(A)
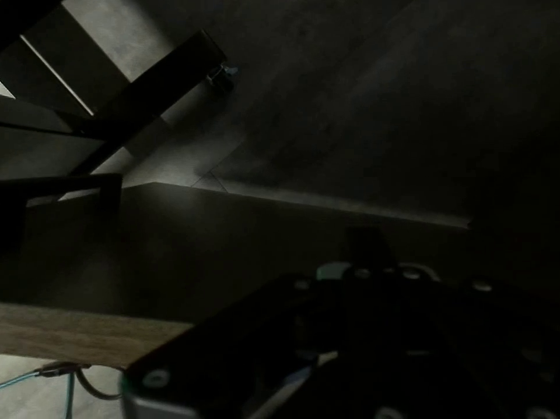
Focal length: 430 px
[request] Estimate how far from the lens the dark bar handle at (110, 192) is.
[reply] Approx. 383mm
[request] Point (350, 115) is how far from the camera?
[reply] Approx. 974mm
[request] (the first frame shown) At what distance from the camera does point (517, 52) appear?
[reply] Approx. 994mm
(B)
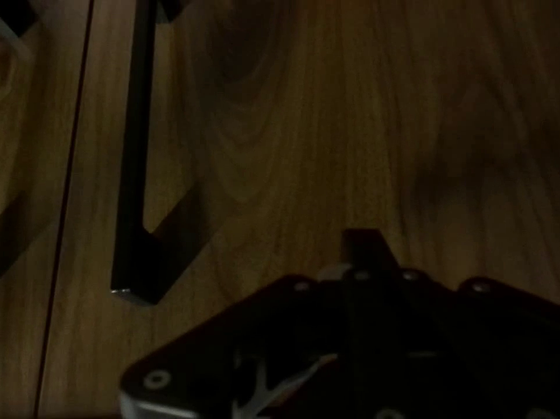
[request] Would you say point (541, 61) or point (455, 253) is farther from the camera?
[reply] Point (541, 61)
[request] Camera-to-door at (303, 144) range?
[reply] Approx. 239mm
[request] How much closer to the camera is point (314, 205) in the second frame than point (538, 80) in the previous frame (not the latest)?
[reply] 783mm
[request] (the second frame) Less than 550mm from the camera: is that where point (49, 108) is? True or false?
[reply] True
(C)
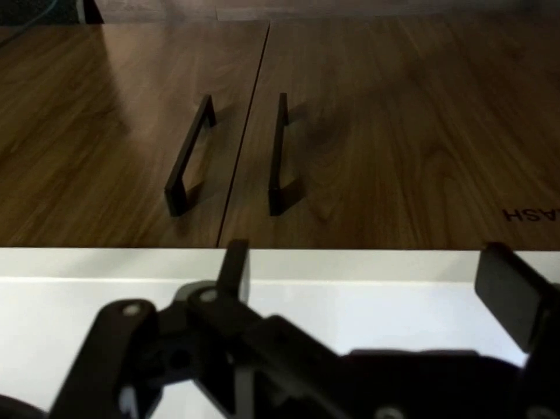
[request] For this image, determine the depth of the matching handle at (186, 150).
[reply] Approx. 472mm
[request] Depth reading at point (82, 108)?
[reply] Approx. 626mm
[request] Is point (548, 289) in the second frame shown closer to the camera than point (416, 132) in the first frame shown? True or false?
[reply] True
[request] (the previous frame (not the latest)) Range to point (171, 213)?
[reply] Approx. 230mm
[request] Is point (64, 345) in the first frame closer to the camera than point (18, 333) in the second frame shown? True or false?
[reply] True
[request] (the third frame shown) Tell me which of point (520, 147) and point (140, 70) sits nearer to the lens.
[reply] Point (520, 147)
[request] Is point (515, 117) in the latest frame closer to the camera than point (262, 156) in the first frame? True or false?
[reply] True
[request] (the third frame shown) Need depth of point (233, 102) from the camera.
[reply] Approx. 628mm
